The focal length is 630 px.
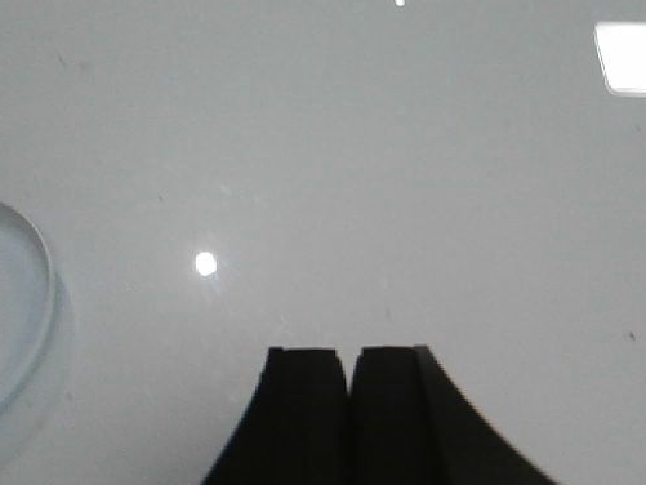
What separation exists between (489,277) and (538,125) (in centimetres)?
14.6

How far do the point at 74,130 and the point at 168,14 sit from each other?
0.488 ft

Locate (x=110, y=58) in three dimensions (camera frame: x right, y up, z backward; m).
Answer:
(-0.182, 0.157, -0.547)

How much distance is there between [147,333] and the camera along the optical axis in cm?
40.8

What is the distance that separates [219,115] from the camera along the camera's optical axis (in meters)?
0.508

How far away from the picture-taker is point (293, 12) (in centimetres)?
57.2

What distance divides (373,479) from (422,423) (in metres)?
0.013

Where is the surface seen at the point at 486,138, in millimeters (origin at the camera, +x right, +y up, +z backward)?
(126, 80, -484)

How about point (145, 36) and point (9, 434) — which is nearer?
point (9, 434)

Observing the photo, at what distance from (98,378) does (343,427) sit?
0.334 m

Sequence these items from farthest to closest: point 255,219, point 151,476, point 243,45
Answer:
1. point 243,45
2. point 255,219
3. point 151,476

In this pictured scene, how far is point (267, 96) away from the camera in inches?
20.37

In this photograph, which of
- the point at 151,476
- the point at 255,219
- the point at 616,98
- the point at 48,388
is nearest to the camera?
the point at 151,476

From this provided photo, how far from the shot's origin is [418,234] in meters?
0.440

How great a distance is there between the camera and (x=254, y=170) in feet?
1.560

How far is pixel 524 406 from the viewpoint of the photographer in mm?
373

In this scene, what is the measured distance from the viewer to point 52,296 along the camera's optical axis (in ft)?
1.349

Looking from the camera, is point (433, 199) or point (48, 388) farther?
point (433, 199)

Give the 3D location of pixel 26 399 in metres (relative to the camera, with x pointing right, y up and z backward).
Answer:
(-0.176, -0.093, -0.388)

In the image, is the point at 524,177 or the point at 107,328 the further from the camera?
the point at 524,177

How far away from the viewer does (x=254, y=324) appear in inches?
16.07

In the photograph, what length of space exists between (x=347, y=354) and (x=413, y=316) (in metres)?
0.049

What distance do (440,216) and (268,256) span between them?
124 millimetres
